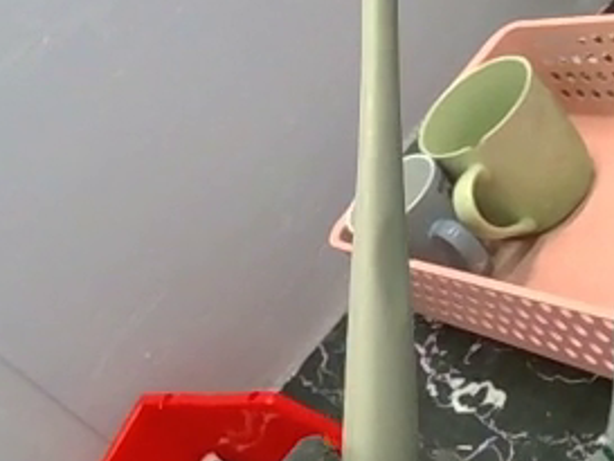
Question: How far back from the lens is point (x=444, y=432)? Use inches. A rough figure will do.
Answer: 22 in

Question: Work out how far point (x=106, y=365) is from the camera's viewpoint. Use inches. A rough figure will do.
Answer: 27 in

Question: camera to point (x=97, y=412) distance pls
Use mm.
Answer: 679 mm

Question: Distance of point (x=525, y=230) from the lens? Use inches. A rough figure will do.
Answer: 24 in

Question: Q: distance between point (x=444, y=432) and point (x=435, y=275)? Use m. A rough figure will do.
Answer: 0.10 m

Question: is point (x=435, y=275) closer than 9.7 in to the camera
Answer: No

